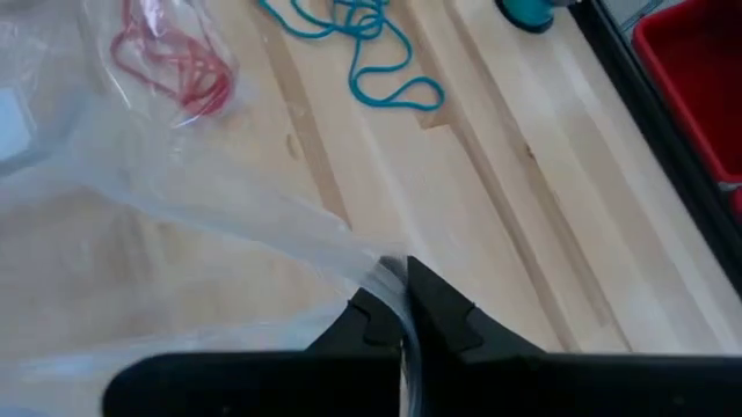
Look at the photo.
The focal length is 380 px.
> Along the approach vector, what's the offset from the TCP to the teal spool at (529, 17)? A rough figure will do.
Approx. 28 cm.
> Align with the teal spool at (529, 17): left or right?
Right, no doubt.
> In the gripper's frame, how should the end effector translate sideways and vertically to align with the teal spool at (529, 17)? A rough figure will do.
The gripper should go 13 cm right and 10 cm up.
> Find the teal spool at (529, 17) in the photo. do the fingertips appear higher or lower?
In the photo, the fingertips appear lower than the teal spool at (529, 17).
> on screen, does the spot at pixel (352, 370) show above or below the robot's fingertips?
The spot at pixel (352, 370) appears below the robot's fingertips in the photo.
